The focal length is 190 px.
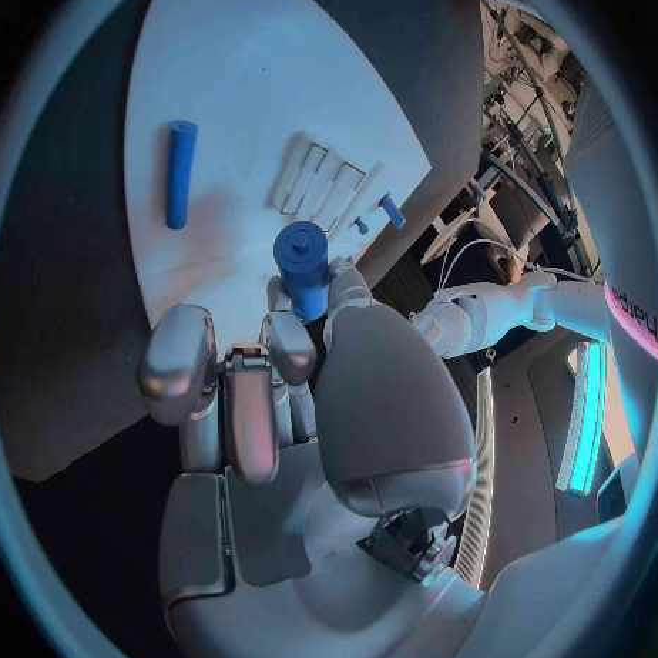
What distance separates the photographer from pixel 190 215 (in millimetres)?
102

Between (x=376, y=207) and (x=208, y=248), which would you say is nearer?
(x=208, y=248)

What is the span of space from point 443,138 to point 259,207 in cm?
29.8

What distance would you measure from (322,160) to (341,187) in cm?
3.5

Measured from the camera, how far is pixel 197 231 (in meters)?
0.12

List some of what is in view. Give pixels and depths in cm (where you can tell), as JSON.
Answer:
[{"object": "short blue cylinder", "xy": [304, 264]}, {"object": "blue rod", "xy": [180, 175], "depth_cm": 6.8}]

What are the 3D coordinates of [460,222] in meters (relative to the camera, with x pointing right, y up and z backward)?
(1.053, 0.674, -1.231)

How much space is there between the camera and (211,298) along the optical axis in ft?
0.60

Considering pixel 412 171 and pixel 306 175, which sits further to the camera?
pixel 412 171

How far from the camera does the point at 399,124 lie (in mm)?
151

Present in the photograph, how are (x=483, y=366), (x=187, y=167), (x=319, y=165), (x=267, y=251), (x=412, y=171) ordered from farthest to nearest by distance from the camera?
(x=483, y=366) → (x=412, y=171) → (x=267, y=251) → (x=319, y=165) → (x=187, y=167)

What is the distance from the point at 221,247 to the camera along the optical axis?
145 mm

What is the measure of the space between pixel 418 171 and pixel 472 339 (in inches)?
10.82

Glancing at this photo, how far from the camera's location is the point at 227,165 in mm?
95

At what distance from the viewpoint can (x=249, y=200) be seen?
12.9 cm

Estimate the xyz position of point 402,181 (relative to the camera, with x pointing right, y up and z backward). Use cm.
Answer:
(11.3, 18.0, -24.9)

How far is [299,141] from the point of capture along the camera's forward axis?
113 millimetres

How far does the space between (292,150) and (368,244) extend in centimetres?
27.4
